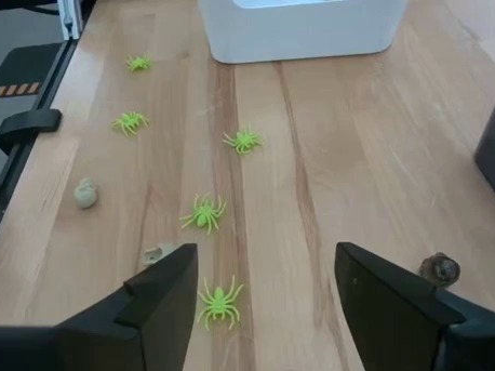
Input: The green spider at (219, 303) left of the gripper?
a. Yes b. No
Output: a
Input: Along the tool's pointing axis, how far past the tip is the dark round trinket at (440, 268)?
a. 0.043 m b. 0.068 m c. 0.106 m d. 0.027 m
Output: b
Input: What is the projected distance from the fingertips to the green spider at (219, 303) along the approach direction?
a. 0.142 m b. 0.074 m c. 0.515 m d. 0.270 m
Output: b
Input: How far left or right should I steer the arm to line up with the dark round trinket at (440, 268)?
a. 0.103 m to the left b. 0.103 m to the right
Output: b
